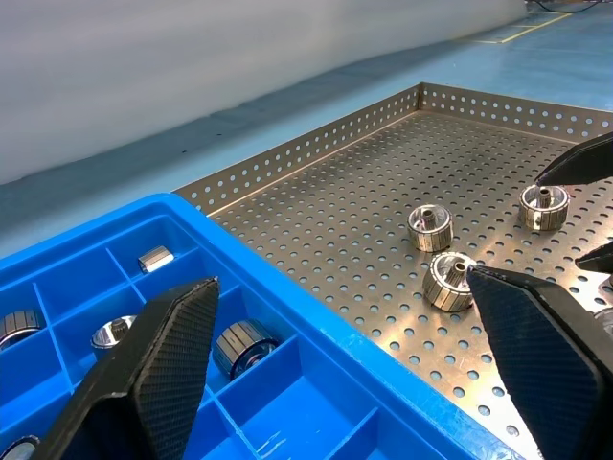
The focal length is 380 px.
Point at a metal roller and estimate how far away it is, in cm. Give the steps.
Pixel: (445, 287)
Opposite edges: (446, 311), (450, 252)
Apparent size = sqrt((450 - 446)^2 + (311 - 252)^2) = 59 px
Real size: about 4.3 cm
Distance = focal length * real size / apparent size = 380 * 4.3 / 59 = 27.7 cm
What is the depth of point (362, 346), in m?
0.184
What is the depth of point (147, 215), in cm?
32.0
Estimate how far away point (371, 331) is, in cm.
25.1
